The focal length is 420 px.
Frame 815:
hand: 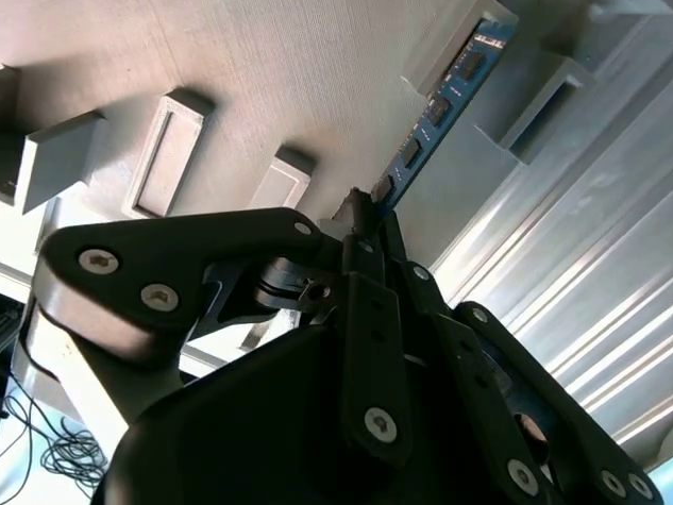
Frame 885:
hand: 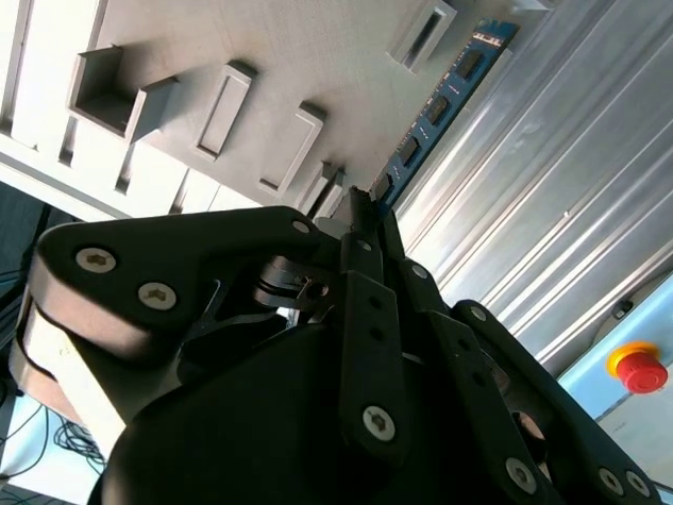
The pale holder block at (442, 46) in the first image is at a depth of 13.9 centimeters.
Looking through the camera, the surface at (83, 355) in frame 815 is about 7.1 centimeters away.
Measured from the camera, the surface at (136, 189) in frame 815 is 17.7 centimeters away.
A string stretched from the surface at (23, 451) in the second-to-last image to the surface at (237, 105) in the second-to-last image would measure 180.0 centimeters.
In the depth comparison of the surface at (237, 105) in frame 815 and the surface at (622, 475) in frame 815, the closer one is the surface at (622, 475) in frame 815.
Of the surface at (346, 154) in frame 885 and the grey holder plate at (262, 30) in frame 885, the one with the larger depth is the surface at (346, 154) in frame 885.
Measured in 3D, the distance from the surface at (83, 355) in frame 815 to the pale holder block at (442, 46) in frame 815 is 13.5 centimeters.
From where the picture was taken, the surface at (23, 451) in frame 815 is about 143.7 centimeters away.
